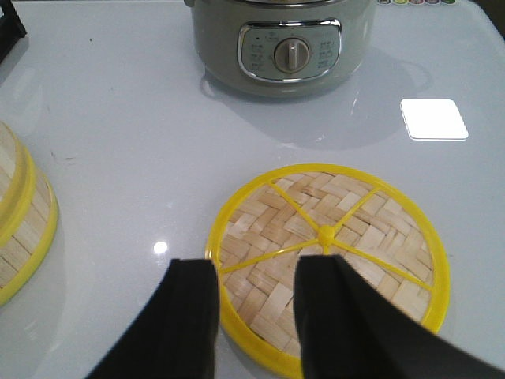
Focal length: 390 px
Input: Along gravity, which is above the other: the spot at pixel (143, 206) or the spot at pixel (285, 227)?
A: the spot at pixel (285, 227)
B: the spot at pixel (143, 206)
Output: A
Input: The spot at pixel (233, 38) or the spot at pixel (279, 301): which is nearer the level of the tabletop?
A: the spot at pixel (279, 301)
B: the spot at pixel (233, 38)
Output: A
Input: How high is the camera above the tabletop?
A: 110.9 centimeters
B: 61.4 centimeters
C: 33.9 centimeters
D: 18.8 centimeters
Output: C
